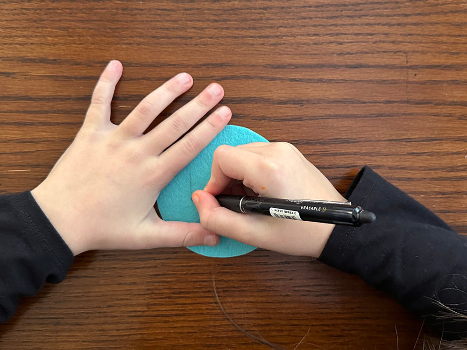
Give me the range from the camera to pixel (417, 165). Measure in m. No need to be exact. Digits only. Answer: 0.44
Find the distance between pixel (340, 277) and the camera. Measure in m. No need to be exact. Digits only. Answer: 0.44
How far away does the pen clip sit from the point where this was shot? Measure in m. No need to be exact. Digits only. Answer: 0.33
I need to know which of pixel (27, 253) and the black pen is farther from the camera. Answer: pixel (27, 253)
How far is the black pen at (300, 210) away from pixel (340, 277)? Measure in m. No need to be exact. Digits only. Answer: 0.14
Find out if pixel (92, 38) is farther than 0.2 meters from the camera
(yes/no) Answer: yes
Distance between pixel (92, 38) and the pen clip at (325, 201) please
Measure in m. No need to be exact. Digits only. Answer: 0.25
